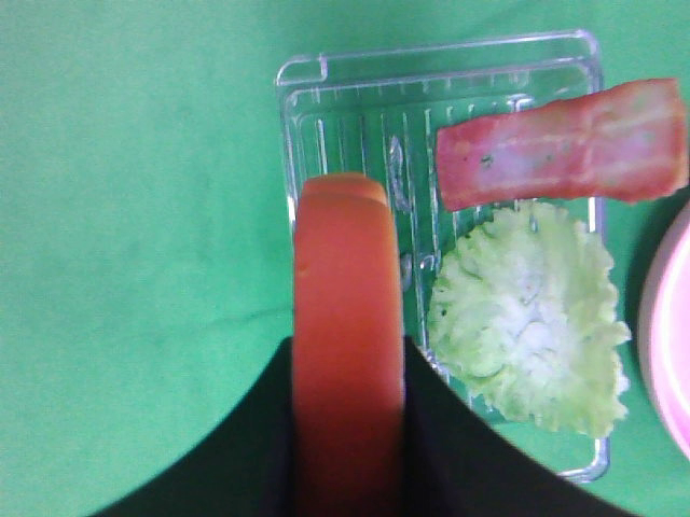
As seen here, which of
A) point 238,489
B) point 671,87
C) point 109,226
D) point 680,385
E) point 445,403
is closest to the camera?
point 238,489

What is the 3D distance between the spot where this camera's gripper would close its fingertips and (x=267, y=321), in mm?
158

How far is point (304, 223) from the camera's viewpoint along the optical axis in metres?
0.092

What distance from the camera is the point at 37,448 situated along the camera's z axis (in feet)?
0.899

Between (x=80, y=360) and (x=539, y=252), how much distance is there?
236mm

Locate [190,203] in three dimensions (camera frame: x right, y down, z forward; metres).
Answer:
(-0.075, -0.016, 0.263)

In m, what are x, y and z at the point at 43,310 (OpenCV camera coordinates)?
(-0.148, 0.037, 0.265)

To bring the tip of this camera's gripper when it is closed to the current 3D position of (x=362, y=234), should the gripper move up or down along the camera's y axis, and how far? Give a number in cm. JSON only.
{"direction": "up", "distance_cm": 3.2}

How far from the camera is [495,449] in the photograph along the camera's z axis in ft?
0.244

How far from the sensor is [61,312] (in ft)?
0.872

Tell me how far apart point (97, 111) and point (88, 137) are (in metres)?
0.013

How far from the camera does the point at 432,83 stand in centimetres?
26.3

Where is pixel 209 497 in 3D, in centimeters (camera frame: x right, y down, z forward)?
(-1.6, 3.1, 6.3)

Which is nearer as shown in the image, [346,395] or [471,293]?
[346,395]

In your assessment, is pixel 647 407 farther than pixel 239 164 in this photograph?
Yes

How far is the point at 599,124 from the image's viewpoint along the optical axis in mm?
216

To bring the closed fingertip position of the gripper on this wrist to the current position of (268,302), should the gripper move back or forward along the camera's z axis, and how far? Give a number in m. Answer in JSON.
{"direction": "forward", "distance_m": 0.152}

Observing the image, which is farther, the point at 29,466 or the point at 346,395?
the point at 29,466

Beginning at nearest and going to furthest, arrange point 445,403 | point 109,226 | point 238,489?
point 238,489 < point 445,403 < point 109,226

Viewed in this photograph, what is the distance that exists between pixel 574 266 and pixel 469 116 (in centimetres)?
8.8

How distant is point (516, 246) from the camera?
26.9 centimetres

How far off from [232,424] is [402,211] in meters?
0.200

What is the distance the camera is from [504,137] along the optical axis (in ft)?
0.867

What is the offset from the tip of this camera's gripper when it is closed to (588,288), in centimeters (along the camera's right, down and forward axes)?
(10.8, -0.8, 11.4)

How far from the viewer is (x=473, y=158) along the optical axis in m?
0.266
